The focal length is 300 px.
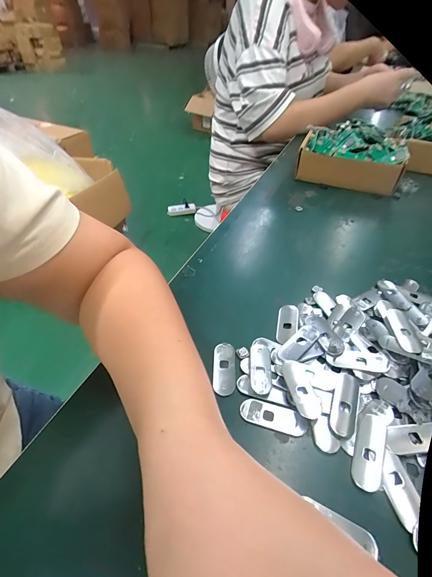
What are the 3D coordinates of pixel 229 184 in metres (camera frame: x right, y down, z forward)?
(0.039, -0.309, 0.882)

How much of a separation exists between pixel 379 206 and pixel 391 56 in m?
1.49

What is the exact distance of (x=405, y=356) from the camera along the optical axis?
0.831 feet

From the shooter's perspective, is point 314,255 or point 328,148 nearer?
point 314,255

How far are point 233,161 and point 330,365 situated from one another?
738mm

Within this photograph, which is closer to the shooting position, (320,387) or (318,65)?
(320,387)

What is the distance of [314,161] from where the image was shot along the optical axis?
0.49 metres

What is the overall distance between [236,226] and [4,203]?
296 millimetres

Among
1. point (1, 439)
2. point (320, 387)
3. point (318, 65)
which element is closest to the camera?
point (320, 387)

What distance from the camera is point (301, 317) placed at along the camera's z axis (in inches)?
11.65

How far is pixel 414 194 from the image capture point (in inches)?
20.12

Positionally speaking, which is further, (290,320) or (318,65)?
(318,65)

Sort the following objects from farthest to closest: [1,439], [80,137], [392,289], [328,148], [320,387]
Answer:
[80,137] > [328,148] > [392,289] > [1,439] > [320,387]

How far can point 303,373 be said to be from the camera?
0.25 meters

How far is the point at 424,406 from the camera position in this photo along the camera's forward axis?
0.737 feet

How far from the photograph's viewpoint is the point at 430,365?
0.805 feet

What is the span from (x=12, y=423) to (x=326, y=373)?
0.31 meters

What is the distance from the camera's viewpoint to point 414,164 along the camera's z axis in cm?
54.5

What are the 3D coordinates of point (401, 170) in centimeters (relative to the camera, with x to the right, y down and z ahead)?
(29.6, -18.7, 47.2)

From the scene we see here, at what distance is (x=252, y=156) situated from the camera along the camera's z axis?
0.83 meters

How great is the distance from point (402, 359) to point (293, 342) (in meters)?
0.09

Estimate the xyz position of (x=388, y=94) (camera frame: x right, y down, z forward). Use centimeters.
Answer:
(40.5, -45.5, 69.8)

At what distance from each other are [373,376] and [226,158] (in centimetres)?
76.6
